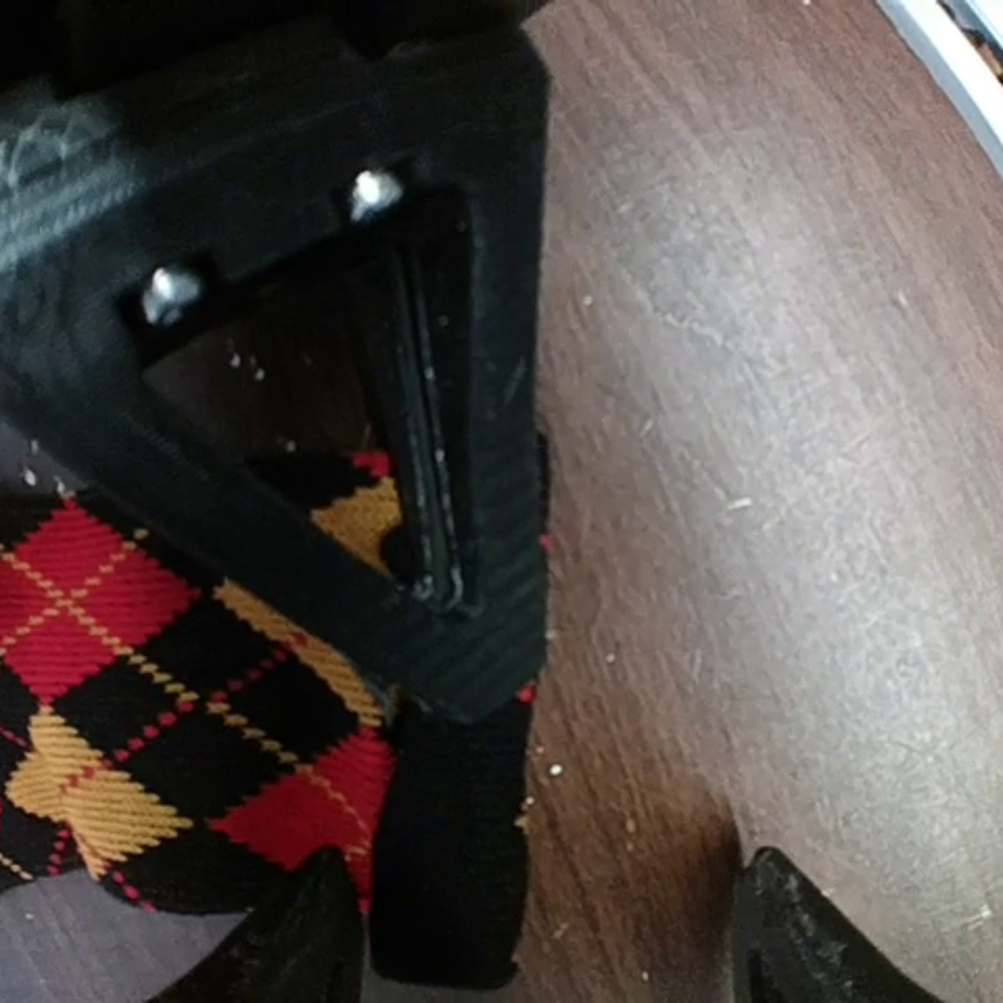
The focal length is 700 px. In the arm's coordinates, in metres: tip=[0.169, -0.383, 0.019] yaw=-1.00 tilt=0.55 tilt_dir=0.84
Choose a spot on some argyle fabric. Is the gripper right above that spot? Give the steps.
Argyle fabric: at (82, 701)
Going straight down, the gripper lands at: (545, 887)
Error right in the image ~ -0.078 m
Error up in the image ~ 0.023 m
Image right, in the arm's axes = (cos(yaw), sin(yaw)) = (cos(-1.00), sin(-1.00)) = (0.540, -0.841)
Image up, in the arm's axes = (-sin(yaw), cos(yaw)) = (0.841, 0.540)
Move = error right * image right + error up * image up = -0.078 * (0.540, -0.841) + 0.023 * (0.841, 0.540) = (-0.023, 0.078) m
Target = tip + move = (0.169, -0.383) + (-0.023, 0.078) = (0.146, -0.305) m
Length of the move = sqrt((-0.023)**2 + 0.078**2) = 0.081 m
Lined up (within 0.02 m)? 0.081 >= 0.02, so no
